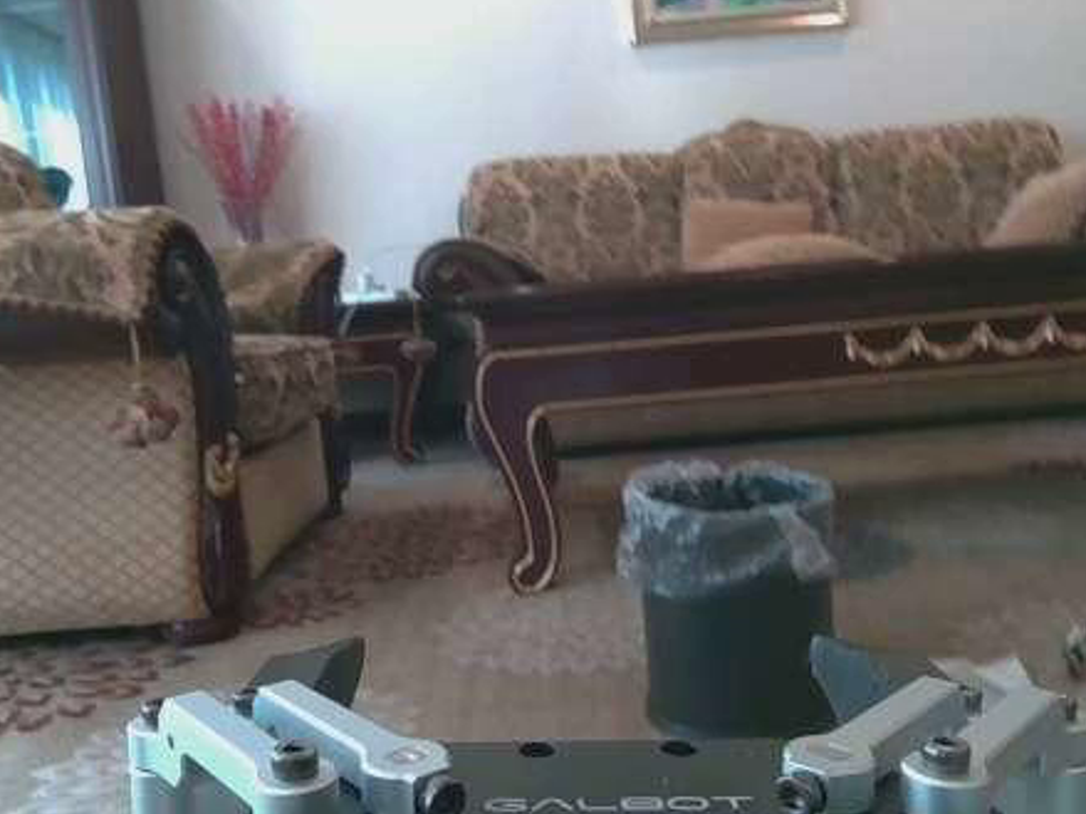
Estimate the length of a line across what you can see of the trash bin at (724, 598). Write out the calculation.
Real span ≈ 19.9 cm
Edge pixels: (641, 598), (829, 598)
Apparent span = 829 - 641 = 188 px
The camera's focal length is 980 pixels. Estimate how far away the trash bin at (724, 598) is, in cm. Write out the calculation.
Distance from the camera = focal length · real span / apparent span = 980 · 19.9 / 188 = 103.7 cm
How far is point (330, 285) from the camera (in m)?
2.317
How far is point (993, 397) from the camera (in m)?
2.699
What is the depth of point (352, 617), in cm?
159.8
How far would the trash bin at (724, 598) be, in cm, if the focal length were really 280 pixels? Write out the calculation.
Distance from the camera = focal length · real span / apparent span = 280 · 19.9 / 188 = 29.6 cm
